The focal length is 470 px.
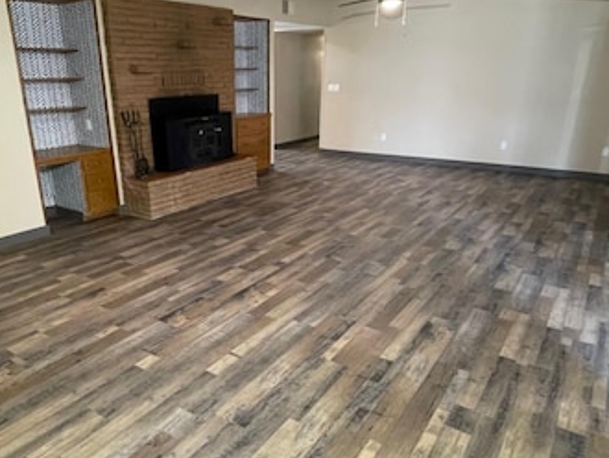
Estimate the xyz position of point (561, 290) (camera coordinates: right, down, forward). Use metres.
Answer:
(1.93, 0.49, 3.83)

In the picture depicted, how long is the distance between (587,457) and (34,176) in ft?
15.3

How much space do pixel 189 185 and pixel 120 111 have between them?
1.12 metres

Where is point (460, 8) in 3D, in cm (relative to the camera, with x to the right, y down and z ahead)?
(228, -330, 763)

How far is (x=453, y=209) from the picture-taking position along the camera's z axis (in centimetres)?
589

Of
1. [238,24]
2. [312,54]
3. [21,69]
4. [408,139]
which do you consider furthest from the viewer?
[312,54]

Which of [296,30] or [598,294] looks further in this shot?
[296,30]

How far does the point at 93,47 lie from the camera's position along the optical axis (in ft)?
15.5

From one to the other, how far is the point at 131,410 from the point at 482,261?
3257 mm

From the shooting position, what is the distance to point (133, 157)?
5.19 meters

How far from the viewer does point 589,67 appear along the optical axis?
727 cm

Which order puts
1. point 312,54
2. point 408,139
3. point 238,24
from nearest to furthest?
point 238,24
point 408,139
point 312,54

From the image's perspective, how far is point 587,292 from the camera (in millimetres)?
3821

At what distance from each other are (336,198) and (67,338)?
401 centimetres

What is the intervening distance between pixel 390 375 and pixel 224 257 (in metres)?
2.03

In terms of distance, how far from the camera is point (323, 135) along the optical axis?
9.08 meters

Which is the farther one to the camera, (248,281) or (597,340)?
(248,281)

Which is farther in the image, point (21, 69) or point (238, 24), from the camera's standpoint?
point (238, 24)

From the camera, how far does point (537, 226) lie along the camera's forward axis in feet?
17.8

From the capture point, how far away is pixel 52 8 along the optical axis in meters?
4.75

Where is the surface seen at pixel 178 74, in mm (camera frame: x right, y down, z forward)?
(-1542, -1821, 5581)

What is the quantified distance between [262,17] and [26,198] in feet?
13.9

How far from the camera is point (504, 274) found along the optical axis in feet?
13.4
